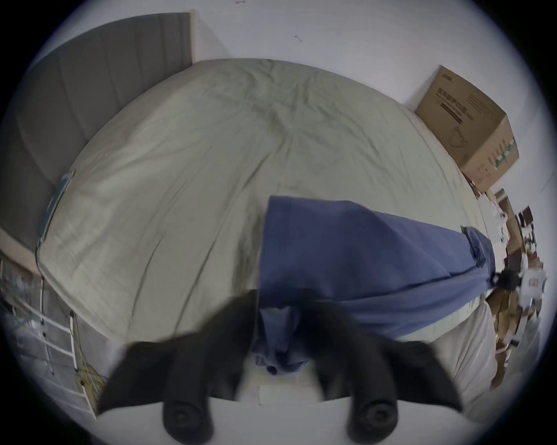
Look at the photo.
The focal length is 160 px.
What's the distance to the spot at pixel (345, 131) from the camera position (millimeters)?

approximately 286 millimeters

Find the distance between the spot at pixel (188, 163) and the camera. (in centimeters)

approximately 18.8 centimeters

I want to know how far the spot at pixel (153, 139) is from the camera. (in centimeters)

approximately 20.6 centimeters

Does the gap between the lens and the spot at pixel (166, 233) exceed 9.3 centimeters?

yes

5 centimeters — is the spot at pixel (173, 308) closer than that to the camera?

no

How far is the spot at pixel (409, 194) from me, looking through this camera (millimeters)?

approximately 236 millimeters

